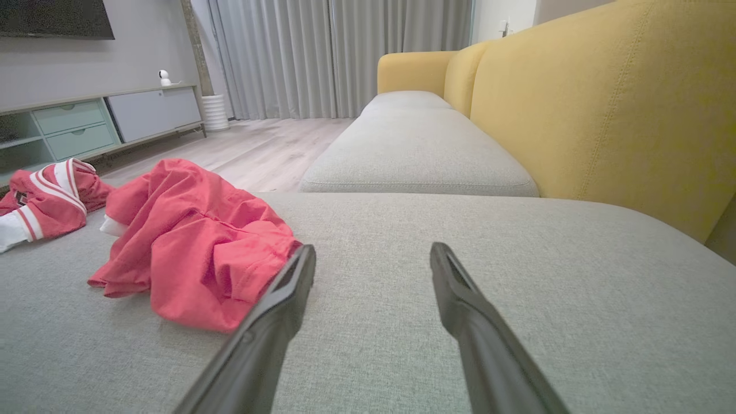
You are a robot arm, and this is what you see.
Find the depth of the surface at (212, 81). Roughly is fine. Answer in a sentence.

From the viewpoint of this photo, the surface at (212, 81) is 3.3 m away.

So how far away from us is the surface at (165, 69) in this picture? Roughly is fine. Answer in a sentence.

In camera coordinates, the surface at (165, 69) has a depth of 2.7 m.

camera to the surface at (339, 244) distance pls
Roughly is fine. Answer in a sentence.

The surface at (339, 244) has a depth from the camera of 0.3 m.

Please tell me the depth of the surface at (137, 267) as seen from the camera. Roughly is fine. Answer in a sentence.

Relative to the camera, the surface at (137, 267) sits at a depth of 0.2 m.

